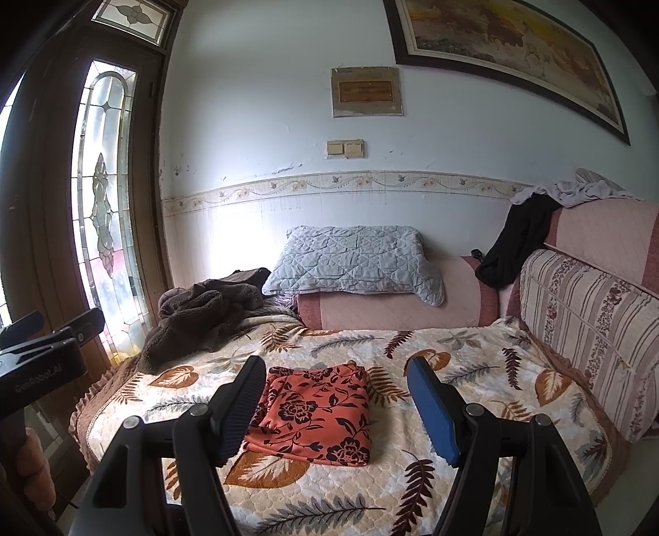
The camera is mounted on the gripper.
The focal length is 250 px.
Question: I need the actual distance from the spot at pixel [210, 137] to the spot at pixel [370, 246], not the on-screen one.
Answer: Just about 1.049 m.

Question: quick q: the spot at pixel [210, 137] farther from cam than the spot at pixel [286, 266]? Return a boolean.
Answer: true

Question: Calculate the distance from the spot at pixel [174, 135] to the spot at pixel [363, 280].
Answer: Around 1.382 m, point to point.

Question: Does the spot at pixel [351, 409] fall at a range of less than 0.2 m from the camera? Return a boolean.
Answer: false

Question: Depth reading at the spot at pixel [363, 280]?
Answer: About 0.848 m.

